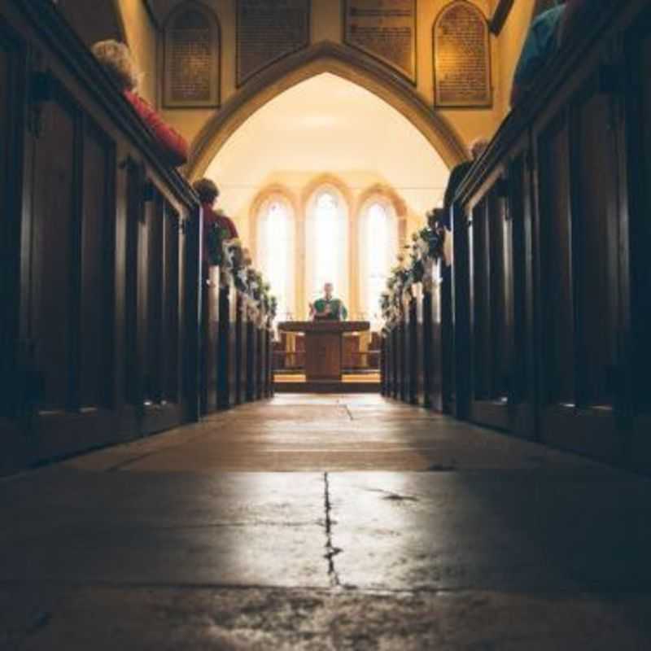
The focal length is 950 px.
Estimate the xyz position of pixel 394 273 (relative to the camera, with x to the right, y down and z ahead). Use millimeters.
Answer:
(582, -438, 8055)

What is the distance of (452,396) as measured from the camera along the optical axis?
4.74 metres

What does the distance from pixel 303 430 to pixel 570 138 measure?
1.49 meters

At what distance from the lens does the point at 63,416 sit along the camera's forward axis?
7.64 feet

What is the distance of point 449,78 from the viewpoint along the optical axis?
10.5 m

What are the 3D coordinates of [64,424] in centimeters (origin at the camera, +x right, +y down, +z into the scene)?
(-64, 24, 233)

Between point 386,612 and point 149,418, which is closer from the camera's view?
point 386,612

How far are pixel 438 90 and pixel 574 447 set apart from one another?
28.3 feet

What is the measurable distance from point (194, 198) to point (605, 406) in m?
2.74

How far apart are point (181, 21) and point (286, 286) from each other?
28.1 feet

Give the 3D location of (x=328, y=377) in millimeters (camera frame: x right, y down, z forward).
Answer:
(38, 705, 12773)

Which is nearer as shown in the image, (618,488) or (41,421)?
(618,488)

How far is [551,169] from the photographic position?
2.79 m

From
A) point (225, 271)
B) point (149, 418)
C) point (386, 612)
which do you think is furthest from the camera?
point (225, 271)

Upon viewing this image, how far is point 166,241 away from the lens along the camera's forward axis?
395 cm

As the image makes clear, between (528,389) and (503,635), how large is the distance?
2.34 metres

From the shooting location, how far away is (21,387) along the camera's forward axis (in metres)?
1.98

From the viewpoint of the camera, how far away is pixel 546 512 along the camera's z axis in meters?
1.36

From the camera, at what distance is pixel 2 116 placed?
2008mm

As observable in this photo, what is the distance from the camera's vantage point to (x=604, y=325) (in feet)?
7.39

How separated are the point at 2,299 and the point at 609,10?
146 cm

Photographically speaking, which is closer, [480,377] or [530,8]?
[480,377]

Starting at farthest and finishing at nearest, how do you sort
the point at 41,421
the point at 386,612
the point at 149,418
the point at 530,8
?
the point at 530,8
the point at 149,418
the point at 41,421
the point at 386,612
